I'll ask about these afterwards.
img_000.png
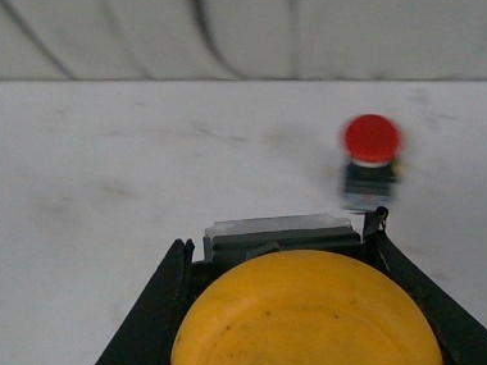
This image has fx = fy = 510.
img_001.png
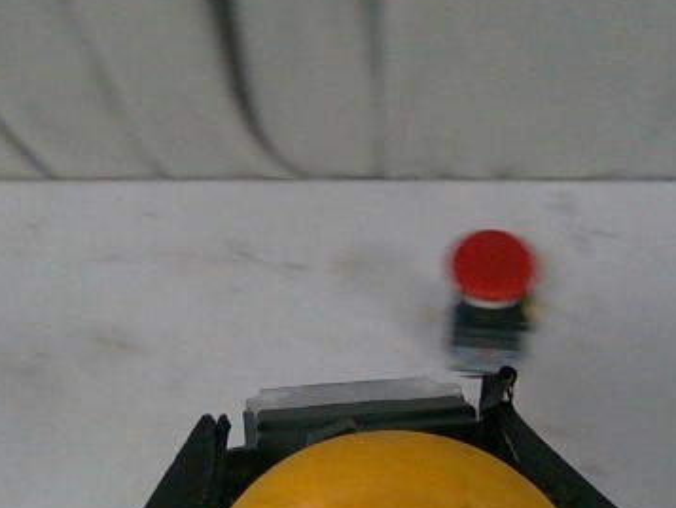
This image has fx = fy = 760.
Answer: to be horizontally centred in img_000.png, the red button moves left.
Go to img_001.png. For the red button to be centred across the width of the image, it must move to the left.
